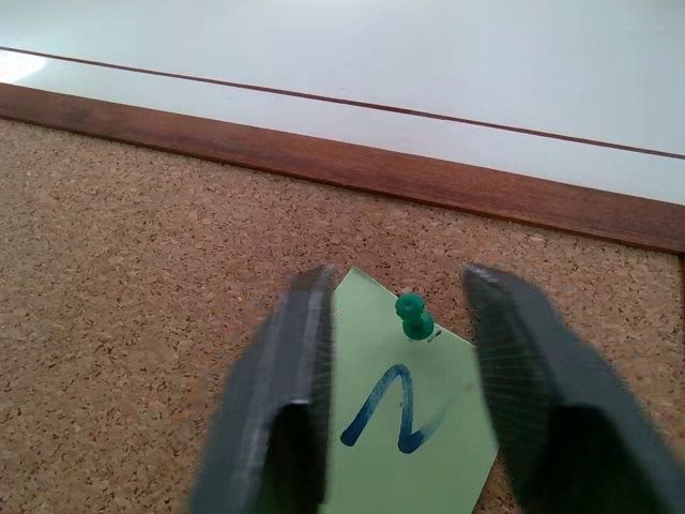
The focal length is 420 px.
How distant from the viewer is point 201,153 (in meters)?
0.153

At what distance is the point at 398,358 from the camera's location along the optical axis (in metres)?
0.111

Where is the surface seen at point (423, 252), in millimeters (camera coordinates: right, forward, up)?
(26, 127, 1)

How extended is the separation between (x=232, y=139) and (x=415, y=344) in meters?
0.099

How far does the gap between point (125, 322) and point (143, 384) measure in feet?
0.067

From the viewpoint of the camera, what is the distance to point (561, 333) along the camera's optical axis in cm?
6.6

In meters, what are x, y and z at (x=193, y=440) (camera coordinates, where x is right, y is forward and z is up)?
(-0.036, 0.104, -0.046)

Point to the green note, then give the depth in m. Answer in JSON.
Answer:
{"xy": [411, 428], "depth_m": 0.101}

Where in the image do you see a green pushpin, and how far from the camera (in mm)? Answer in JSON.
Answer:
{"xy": [411, 318], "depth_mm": 104}

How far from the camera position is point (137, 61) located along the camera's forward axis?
202mm

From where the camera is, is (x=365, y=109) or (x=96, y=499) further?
(x=365, y=109)

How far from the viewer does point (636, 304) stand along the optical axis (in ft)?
0.372

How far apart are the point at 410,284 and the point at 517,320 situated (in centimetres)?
5.4

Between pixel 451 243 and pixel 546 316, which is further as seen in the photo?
pixel 451 243

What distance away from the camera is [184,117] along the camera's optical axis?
163 mm

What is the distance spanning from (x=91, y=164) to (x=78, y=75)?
7.3 centimetres

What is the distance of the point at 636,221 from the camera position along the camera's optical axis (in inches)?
4.89

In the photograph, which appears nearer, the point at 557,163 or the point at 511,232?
the point at 511,232

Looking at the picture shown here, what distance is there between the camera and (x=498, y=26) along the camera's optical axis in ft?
0.652
